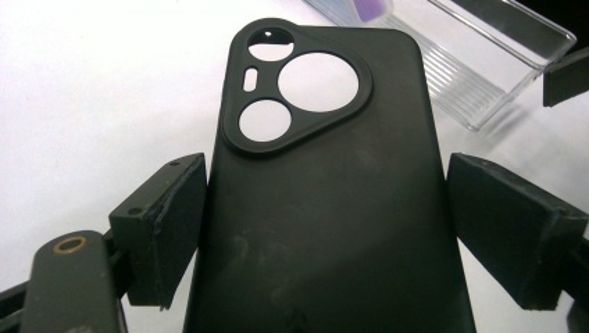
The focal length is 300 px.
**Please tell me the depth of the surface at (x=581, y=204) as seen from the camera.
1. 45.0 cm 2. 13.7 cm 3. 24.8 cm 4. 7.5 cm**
3

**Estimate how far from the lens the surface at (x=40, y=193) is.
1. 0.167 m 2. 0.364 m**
1

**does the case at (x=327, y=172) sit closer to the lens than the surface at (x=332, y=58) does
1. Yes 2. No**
1

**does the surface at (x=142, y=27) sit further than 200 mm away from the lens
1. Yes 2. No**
1

